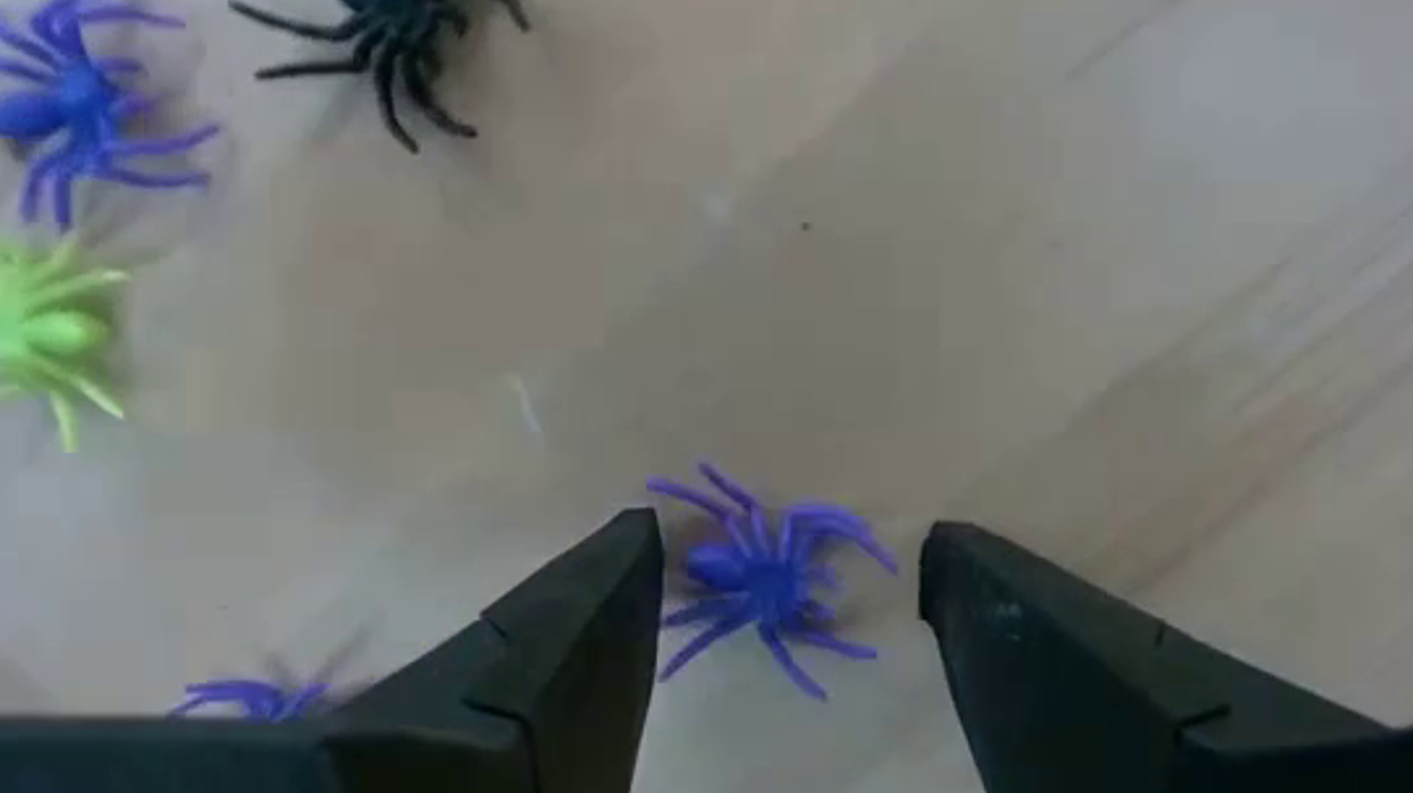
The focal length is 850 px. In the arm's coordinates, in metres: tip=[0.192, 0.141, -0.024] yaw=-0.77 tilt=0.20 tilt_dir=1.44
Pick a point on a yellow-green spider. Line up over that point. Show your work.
Yellow-green spider: at (40, 333)
Going straight down, the gripper lands at: (814, 554)
Gap right in the image ≈ -0.101 m
Gap up in the image ≈ 0.028 m
Image right, in the arm's axes = (cos(yaw), sin(yaw)) = (cos(-0.77), sin(-0.77)) = (0.718, -0.696)
Image up, in the arm's axes = (-sin(yaw), cos(yaw)) = (0.696, 0.718)
Move = gap right * image right + gap up * image up = -0.101 * (0.718, -0.696) + 0.028 * (0.696, 0.718) = (-0.053, 0.090) m
New position = tip + move = (0.192, 0.141) + (-0.053, 0.090) = (0.139, 0.231) m
Distance to move = sqrt((-0.053)^2 + 0.090^2) = 0.104 m
Lined up already (within 0.02 m)? 0.104 >= 0.02, so no
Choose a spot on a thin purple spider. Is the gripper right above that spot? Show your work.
Thin purple spider: at (77, 100)
Going straight down, the gripper lands at: (814, 554)
Gap right in the image ≈ -0.089 m
Gap up in the image ≈ 0.057 m
Image right, in the arm's axes = (cos(yaw), sin(yaw)) = (cos(-0.77), sin(-0.77)) = (0.718, -0.696)
Image up, in the arm's axes = (-sin(yaw), cos(yaw)) = (0.696, 0.718)
Move = gap right * image right + gap up * image up = -0.089 * (0.718, -0.696) + 0.057 * (0.696, 0.718) = (-0.024, 0.103) m
New position = tip + move = (0.192, 0.141) + (-0.024, 0.103) = (0.168, 0.244) m
Distance to move = sqrt((-0.024)^2 + 0.103^2) = 0.106 m
Lined up (within 0.02 m)? 0.106 >= 0.02, so no
